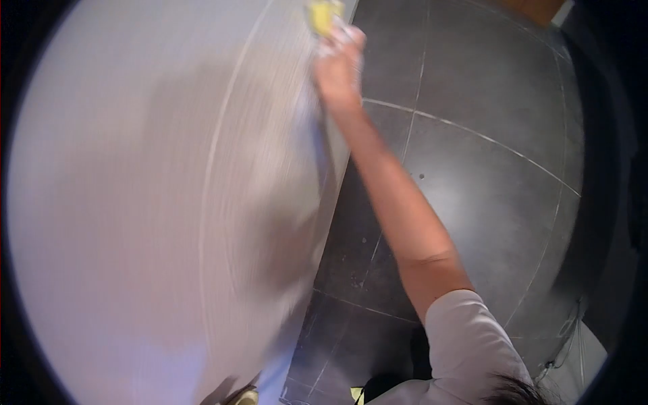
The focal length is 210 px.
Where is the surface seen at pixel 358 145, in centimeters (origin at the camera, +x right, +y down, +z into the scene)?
(3.5, -6.5, 22.4)

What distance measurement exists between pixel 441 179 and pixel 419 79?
0.298m

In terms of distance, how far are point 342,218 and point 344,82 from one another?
435 millimetres

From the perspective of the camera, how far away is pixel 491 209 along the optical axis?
462 millimetres

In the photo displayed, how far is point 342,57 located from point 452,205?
483mm

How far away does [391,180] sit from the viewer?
23.0cm

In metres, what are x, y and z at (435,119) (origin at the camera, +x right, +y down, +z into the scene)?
(0.299, -0.234, 0.484)

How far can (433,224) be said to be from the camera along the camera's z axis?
232 mm

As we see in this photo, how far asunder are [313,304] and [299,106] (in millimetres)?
632

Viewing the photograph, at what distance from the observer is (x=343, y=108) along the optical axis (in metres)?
0.209

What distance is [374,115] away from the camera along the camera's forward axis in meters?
0.533

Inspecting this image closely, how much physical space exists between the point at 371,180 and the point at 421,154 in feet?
1.158

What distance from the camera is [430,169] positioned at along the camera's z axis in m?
0.505

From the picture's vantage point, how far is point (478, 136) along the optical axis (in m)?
0.447

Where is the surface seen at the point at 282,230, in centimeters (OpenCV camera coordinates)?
(-6.6, 3.8, 30.1)

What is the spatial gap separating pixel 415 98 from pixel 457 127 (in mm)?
143

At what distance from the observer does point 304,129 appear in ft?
0.898

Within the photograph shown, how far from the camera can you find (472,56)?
0.407 meters
